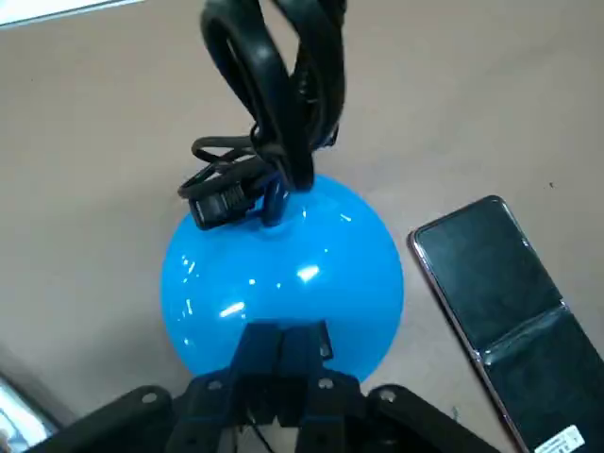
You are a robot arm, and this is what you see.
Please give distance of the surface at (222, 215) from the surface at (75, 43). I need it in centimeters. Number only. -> 18
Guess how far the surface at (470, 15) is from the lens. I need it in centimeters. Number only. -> 30
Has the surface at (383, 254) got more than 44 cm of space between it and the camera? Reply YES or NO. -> NO.
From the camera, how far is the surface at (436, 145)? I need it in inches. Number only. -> 10
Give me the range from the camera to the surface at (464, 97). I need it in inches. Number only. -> 11
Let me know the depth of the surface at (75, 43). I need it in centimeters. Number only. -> 24
